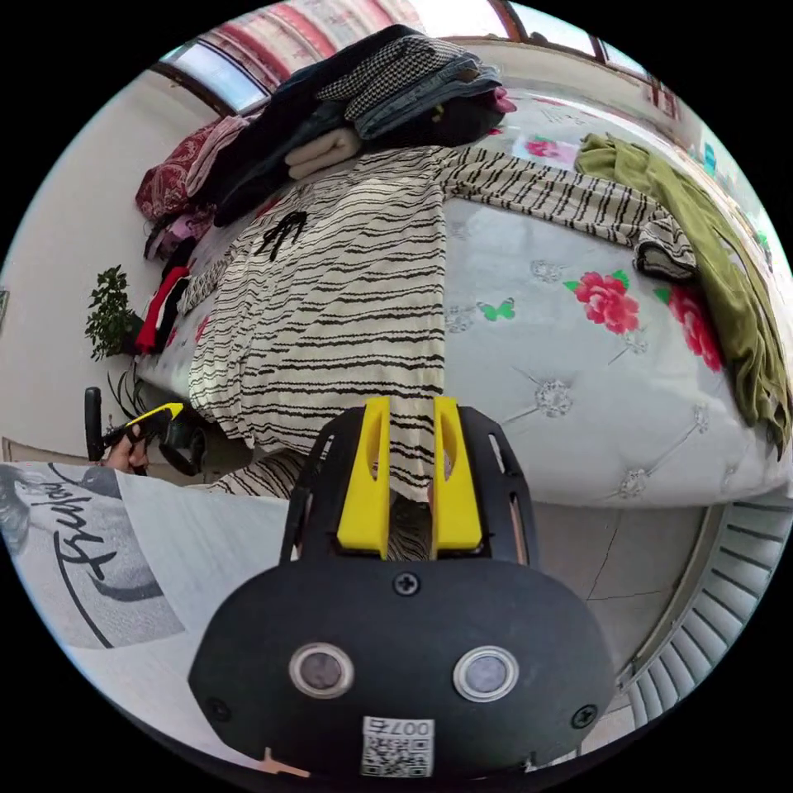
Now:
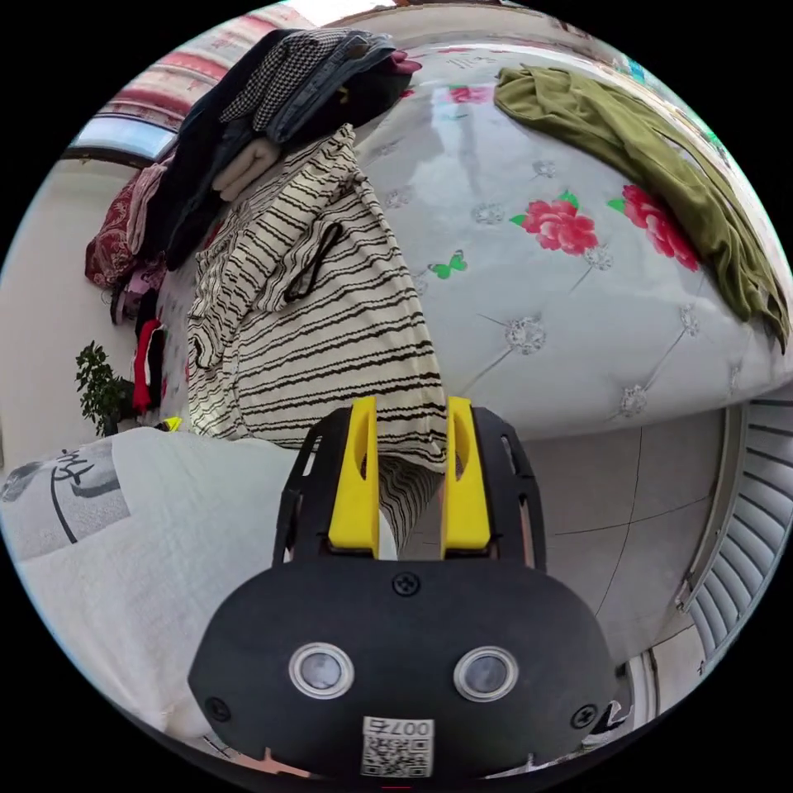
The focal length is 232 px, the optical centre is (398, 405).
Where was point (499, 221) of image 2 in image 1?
[554, 281]
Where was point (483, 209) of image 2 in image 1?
[542, 265]
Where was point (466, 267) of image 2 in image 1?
[513, 316]
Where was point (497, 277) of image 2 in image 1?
[540, 334]
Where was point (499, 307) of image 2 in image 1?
[535, 364]
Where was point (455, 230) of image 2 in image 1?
[511, 277]
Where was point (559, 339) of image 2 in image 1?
[584, 409]
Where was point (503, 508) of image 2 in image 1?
on the gripper
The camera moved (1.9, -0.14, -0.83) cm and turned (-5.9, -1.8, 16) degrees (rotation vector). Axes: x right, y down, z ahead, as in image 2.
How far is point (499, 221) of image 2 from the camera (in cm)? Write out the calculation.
In image 1: (554, 281)
Lens distortion: too large to triangulate
Depth by eye ≈ 16.1 cm
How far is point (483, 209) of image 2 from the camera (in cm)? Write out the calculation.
In image 1: (542, 265)
Lens distortion: too large to triangulate
Depth by eye ≈ 16.6 cm
